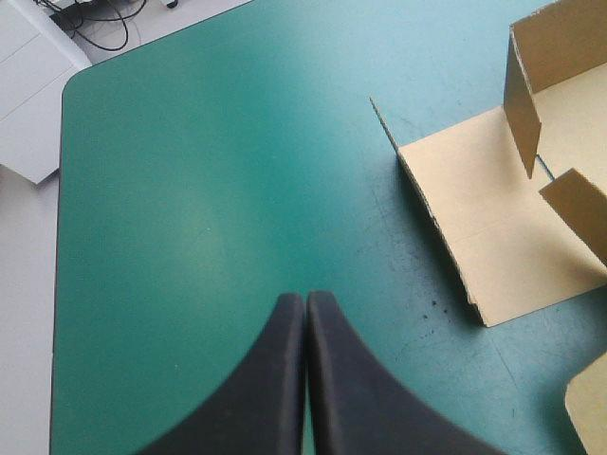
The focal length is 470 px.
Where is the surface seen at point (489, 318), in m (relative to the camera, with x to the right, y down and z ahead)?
(0.148, 0.089, 0.367)

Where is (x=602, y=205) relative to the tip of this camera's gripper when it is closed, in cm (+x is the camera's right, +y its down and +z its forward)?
(19.3, -3.1, 18.5)

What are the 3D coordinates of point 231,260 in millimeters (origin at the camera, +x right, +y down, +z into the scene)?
(-66, 55, 455)

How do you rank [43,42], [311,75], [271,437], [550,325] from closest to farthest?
[271,437], [550,325], [311,75], [43,42]

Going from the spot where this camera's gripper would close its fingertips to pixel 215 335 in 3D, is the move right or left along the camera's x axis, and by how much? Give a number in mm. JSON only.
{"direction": "left", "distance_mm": 78}

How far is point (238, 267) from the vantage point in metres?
0.450

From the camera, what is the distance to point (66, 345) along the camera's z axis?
466 millimetres

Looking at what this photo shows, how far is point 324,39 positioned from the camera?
0.540m

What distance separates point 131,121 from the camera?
0.573 metres

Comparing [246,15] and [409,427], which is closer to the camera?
[409,427]

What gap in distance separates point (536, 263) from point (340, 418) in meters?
0.358

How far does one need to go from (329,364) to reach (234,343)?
0.357 metres

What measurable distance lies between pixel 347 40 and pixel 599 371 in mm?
394

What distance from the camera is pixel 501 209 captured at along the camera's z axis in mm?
399

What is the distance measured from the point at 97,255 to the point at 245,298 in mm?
181

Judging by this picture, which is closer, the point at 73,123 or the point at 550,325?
the point at 550,325

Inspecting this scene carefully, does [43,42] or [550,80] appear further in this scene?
[43,42]

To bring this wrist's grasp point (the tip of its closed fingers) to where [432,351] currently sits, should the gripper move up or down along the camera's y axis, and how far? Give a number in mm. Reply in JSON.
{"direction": "down", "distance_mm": 85}

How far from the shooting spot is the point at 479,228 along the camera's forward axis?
397 mm

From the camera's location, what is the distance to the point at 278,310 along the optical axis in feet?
0.344

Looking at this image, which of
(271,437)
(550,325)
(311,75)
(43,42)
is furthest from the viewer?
(43,42)

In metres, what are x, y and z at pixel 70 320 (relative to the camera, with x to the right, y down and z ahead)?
(-0.231, 0.118, 0.477)

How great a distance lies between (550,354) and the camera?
35.0 cm

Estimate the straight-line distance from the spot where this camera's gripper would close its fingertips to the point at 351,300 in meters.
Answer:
0.296

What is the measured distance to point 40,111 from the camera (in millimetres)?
1577

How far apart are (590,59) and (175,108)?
1.409ft

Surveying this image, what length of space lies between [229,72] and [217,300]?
27.5 cm
